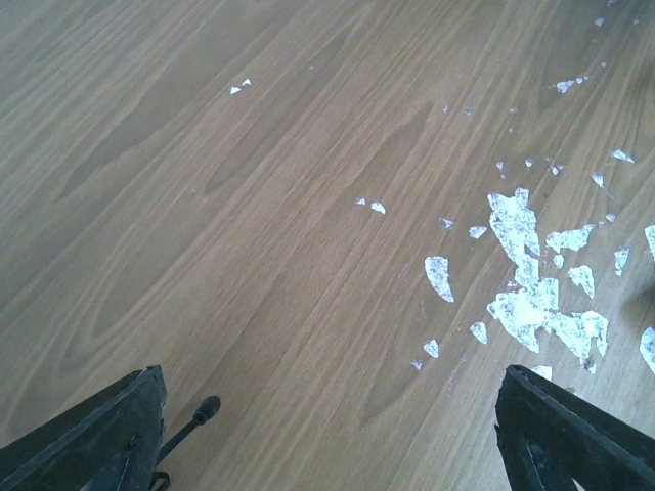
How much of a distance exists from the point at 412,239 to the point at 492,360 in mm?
76

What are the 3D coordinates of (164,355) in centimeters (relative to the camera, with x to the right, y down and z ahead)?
(-8.4, 5.5, 20.7)

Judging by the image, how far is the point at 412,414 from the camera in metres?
0.20

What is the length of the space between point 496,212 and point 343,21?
0.17m

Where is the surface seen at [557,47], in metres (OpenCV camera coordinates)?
(0.159, -0.140, 0.274)

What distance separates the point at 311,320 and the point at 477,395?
0.301 ft

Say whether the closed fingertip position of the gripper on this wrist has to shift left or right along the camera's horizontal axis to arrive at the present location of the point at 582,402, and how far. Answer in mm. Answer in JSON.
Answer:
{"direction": "right", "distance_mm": 45}

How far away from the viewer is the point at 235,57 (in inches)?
10.67

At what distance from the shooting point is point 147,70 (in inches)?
10.55

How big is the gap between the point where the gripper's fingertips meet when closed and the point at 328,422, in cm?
11.3

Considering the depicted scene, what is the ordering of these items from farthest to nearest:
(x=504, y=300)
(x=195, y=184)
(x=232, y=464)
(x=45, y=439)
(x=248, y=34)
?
(x=248, y=34) > (x=195, y=184) > (x=504, y=300) > (x=232, y=464) > (x=45, y=439)

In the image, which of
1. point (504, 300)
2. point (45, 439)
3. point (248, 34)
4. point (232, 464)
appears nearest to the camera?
point (45, 439)

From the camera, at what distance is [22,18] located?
28.3cm

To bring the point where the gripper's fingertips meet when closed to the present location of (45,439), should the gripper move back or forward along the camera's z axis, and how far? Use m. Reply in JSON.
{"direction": "back", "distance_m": 0.034}

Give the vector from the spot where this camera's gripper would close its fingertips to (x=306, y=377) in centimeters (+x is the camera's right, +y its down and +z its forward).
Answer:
(-1.1, 3.1, 10.8)

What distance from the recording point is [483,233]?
0.23 m

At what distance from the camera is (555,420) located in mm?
69

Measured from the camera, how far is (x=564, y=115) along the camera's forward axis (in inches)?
10.06

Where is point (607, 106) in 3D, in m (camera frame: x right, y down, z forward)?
(0.183, -0.093, 0.258)

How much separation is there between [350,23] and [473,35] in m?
0.09

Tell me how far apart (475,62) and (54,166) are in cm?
27.9

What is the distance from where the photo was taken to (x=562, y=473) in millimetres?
78

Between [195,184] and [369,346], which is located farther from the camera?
[195,184]

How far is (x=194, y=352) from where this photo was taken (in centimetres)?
20.8

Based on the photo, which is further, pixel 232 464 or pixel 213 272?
pixel 213 272

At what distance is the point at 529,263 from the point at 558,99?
118 millimetres

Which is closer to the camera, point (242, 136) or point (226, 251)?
point (226, 251)
